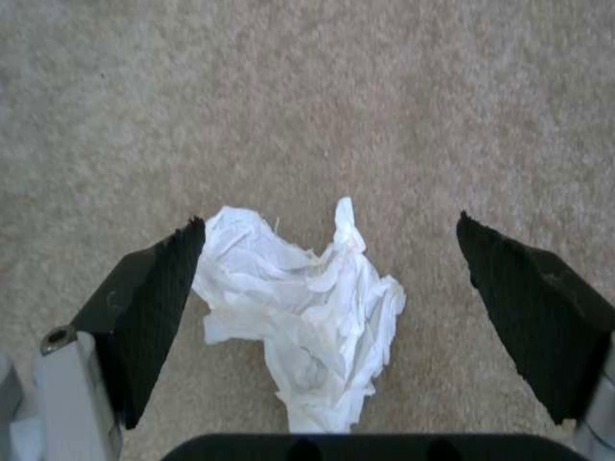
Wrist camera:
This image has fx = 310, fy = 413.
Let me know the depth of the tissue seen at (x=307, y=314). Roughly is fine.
approximately 16cm
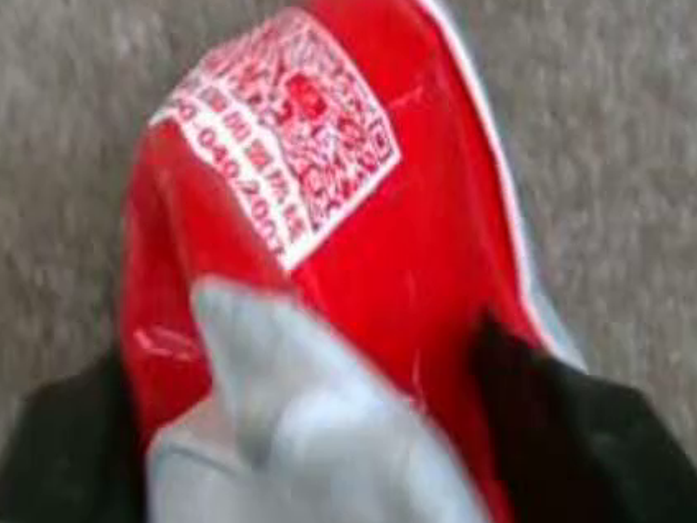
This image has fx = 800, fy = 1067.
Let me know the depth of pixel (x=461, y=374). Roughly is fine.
approximately 12cm
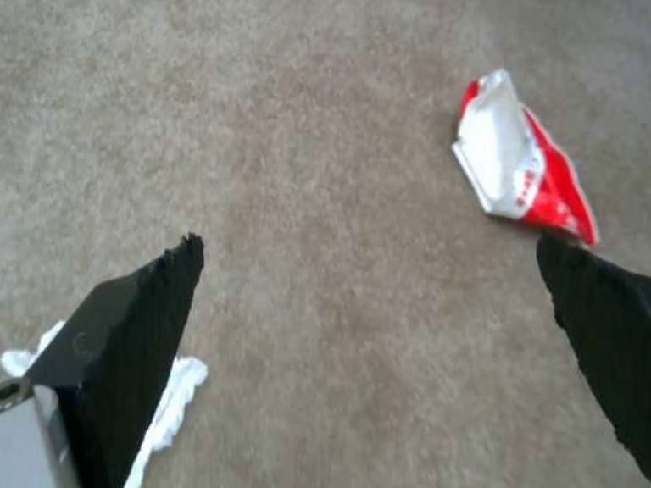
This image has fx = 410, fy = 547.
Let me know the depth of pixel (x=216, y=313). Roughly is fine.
approximately 32cm
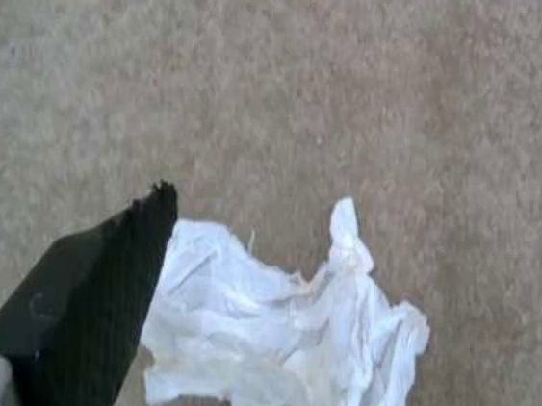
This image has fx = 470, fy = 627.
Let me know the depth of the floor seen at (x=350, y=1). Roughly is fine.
approximately 24cm
